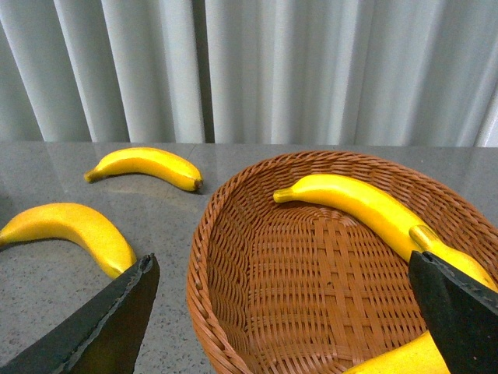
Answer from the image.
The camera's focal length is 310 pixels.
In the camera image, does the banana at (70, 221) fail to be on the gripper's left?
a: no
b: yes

a

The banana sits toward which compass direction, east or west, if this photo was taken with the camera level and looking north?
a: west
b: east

a

